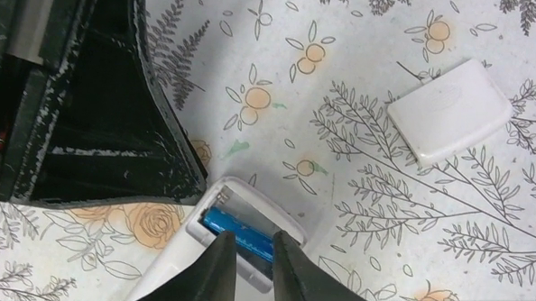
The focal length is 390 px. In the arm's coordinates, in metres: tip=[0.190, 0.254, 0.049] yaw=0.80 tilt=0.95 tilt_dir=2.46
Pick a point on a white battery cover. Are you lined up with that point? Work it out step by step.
White battery cover: pixel (449, 108)
Spot straight below the gripper: (263, 236)
Offset right in the image: about 0.087 m
Offset up in the image: about 0.060 m
Image right, in the arm's axes = (cos(yaw), sin(yaw)) = (cos(0.80), sin(0.80)) = (0.697, 0.717)
Image up, in the arm's axes = (-sin(yaw), cos(yaw)) = (-0.717, 0.697)
Move = offset right * image right + offset up * image up = 0.087 * (0.697, 0.717) + 0.060 * (-0.717, 0.697) = (0.018, 0.104) m
Goal = tip + move = (0.190, 0.254) + (0.018, 0.104) = (0.208, 0.358) m
Length of the move = sqrt(0.018^2 + 0.104^2) = 0.106 m
Lined up (within 0.02 m)? 0.106 >= 0.02, so no
